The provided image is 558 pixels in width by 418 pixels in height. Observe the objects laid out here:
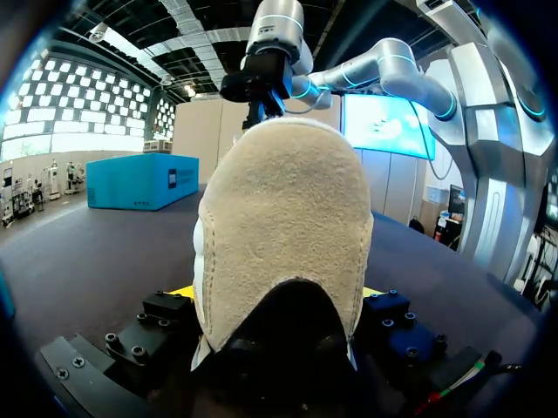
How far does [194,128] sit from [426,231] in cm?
376.1

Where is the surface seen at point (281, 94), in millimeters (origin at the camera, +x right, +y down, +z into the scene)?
(6, -188, 248)

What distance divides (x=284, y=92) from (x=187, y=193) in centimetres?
48.9

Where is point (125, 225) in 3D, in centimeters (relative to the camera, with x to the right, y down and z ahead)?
(-28.8, 2.4, 26.3)

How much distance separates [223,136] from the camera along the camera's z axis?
2.265m

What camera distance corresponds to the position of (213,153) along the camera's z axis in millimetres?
2340

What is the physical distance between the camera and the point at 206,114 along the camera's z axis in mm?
2207

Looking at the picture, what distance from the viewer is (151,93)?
4.101 meters

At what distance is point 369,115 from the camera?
5.295 feet

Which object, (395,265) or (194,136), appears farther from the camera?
(194,136)

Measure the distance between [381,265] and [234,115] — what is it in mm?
2513

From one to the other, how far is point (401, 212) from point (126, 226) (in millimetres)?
2921

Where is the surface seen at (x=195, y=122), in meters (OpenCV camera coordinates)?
(-1.177, -1.314, 2.242)

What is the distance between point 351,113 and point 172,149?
8.253ft

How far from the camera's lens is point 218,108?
2176 millimetres

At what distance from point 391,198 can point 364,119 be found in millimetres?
1213

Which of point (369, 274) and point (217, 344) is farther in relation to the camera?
point (369, 274)

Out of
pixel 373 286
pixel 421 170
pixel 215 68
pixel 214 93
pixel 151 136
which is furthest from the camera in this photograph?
pixel 214 93

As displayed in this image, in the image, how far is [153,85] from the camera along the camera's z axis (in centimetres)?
394.6

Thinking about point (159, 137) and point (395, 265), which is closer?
point (395, 265)

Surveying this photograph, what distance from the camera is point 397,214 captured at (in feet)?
7.543

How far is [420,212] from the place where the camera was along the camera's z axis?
7.552ft

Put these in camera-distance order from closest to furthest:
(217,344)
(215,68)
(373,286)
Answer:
(217,344), (373,286), (215,68)
